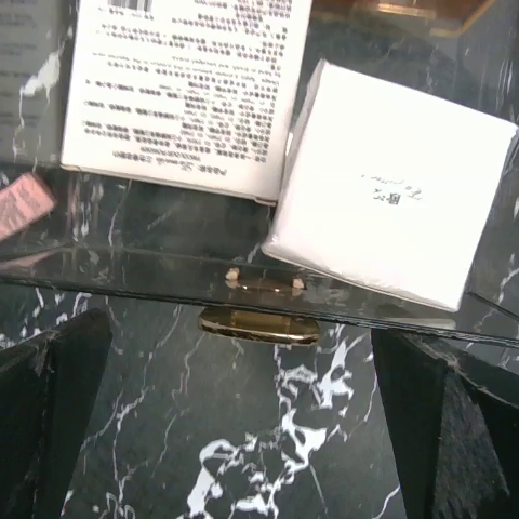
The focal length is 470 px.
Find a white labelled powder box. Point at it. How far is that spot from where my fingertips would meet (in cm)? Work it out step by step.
Where the fingertips would meet: at (237, 320), depth ≈ 14.9 cm
White labelled powder box: at (397, 156), depth ≈ 12.1 cm
Ahead = object depth - fingertip depth = 12.1 - 14.9 = -2.8 cm
Right of the fingertips ≈ 4.3 cm
Down from the fingertips ≈ -4.6 cm
Total distance = √(ahead² + right² + down²) = √((-2.8)² + 4.3² + (-4.6)²) = 6.9 cm
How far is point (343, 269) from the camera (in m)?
0.126
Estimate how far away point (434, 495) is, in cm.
9.8
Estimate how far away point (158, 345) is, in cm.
26.6
